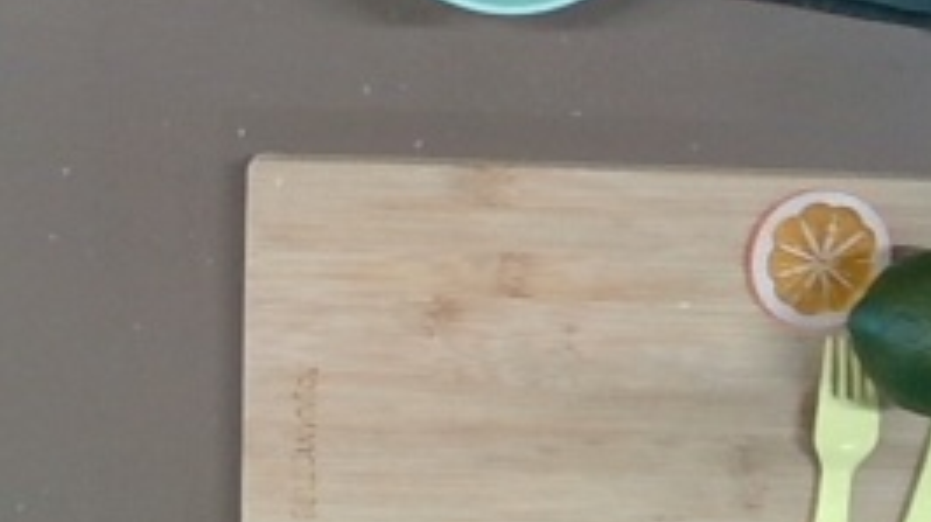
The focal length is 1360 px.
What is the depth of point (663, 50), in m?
0.554
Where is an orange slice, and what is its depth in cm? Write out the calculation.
Position in the image: (824, 246)
Edge pixels: (770, 313), (856, 198)
Apparent size = √((856 − 770)² + (313 − 198)²) = 144 px
Physical size ≈ 5.8 cm
Distance = focal length × physical size ÷ apparent size = 1360 × 5.8 ÷ 144 = 54.8 cm
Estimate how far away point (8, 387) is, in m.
0.586
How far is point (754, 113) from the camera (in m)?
0.556
